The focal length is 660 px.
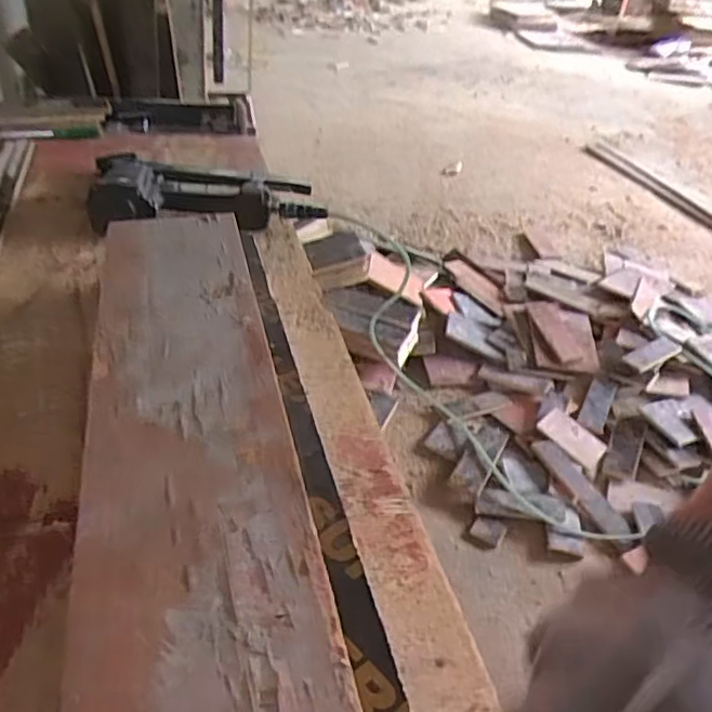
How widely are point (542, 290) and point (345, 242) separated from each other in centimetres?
71.4

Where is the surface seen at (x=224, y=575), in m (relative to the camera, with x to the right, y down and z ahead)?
(-0.080, 0.133, 0.400)

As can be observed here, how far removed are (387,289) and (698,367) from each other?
0.902m

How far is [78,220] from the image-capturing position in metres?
0.956

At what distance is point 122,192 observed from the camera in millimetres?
896

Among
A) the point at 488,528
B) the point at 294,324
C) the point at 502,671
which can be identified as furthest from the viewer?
the point at 488,528

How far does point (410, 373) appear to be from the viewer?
1767 millimetres

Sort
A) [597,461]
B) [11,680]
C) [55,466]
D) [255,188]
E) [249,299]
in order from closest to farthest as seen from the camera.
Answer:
1. [11,680]
2. [55,466]
3. [249,299]
4. [255,188]
5. [597,461]

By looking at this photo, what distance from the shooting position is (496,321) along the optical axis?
6.514 feet

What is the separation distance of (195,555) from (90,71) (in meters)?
1.203

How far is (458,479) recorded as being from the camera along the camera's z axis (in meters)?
1.471

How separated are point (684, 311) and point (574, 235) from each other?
0.644 meters

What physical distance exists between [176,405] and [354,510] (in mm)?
178

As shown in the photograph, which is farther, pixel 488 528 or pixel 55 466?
pixel 488 528

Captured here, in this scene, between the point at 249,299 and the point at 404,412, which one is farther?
the point at 404,412

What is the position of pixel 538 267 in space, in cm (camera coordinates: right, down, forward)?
(63.9, -30.9, 230.6)

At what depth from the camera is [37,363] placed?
0.699 meters

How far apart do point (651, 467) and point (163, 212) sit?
1.254 meters

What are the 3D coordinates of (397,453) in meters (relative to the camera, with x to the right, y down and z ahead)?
(0.098, 0.231, 1.552)

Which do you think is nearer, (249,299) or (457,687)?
(457,687)

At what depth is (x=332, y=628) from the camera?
37.8cm

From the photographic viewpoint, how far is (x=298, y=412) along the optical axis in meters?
0.564

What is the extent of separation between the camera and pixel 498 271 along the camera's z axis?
2.303 m
